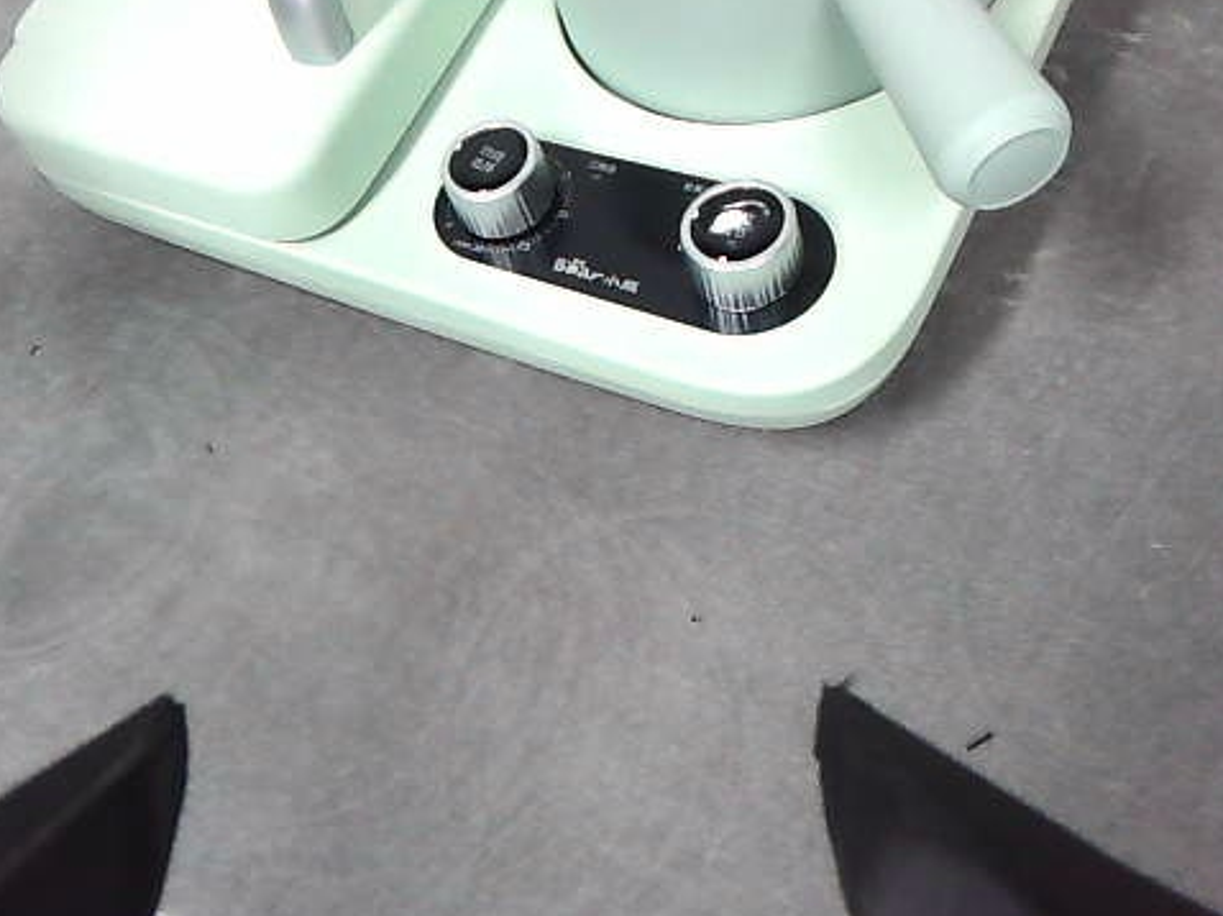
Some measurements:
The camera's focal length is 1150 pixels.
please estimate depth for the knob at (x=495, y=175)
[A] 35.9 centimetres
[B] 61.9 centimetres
A
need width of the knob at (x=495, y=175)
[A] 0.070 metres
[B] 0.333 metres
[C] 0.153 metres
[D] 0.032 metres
D
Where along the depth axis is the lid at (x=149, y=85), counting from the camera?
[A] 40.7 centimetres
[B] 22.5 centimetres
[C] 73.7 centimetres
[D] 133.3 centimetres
A
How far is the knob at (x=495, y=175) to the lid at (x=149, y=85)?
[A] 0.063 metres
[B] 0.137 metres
B
